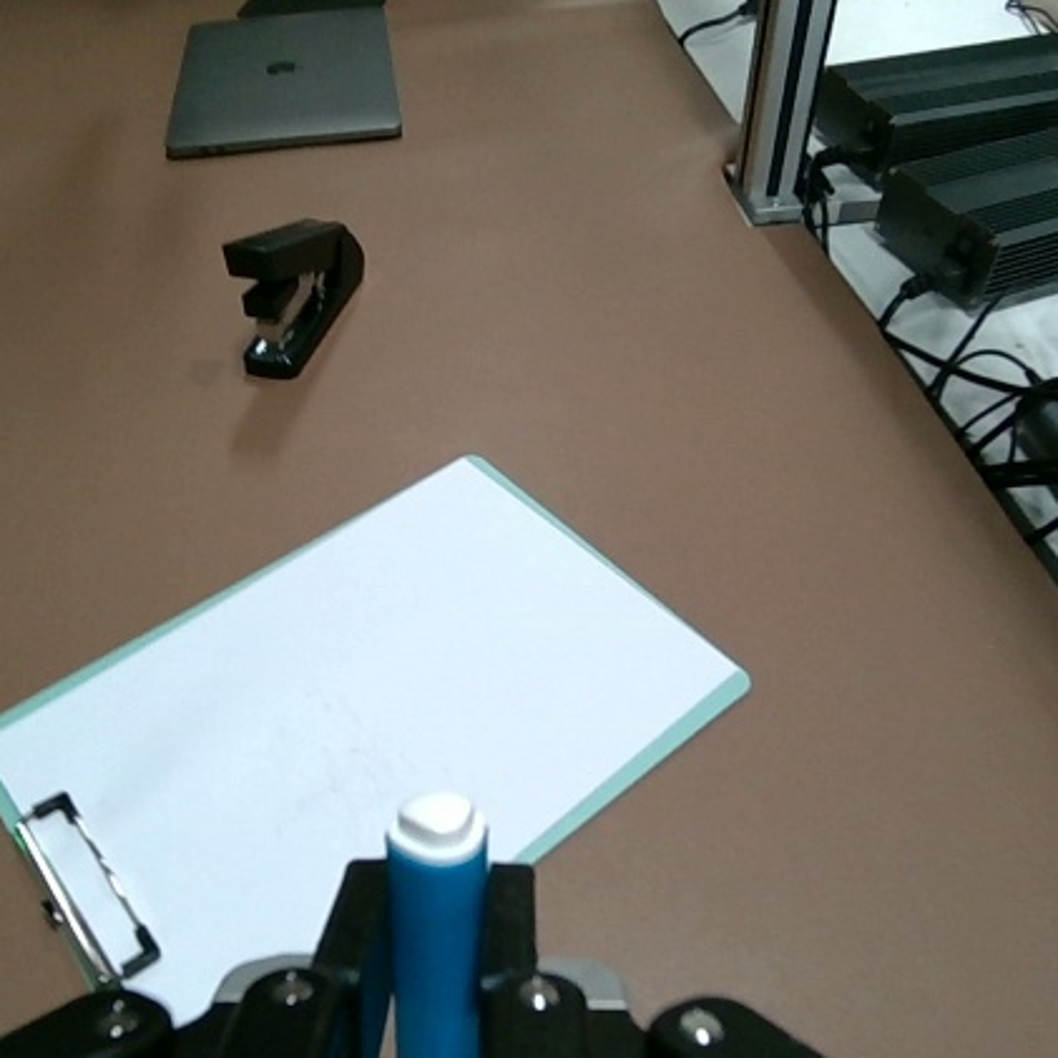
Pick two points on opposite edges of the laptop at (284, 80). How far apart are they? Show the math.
True span ~ 21.1 cm
Edges: (176, 92), (393, 70)
Apparent span = sqrt((393 - 176)**2 + (92 - 70)**2) = 218 px
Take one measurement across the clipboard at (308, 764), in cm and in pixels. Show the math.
True span ~ 30.8 cm
Edges: (48, 910), (631, 584)
Apparent span = sqrt((631 - 48)**2 + (910 - 584)**2) = 668 px
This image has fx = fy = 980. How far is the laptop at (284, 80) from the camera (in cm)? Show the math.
Distance = focal length * true span / apparent span = 980 * 21.1 / 218 = 94.9 cm
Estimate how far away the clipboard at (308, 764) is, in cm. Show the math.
Distance = focal length * true span / apparent span = 980 * 30.8 / 668 = 45.2 cm
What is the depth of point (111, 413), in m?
0.621
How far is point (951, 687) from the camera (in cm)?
46.6
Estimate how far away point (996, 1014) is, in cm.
36.6
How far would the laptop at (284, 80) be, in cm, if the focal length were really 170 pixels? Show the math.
Distance = focal length * true span / apparent span = 170 * 21.1 / 218 = 16.5 cm
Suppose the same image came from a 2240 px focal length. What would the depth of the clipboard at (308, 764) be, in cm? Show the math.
Distance = focal length * true span / apparent span = 2240 * 30.8 / 668 = 103.3 cm
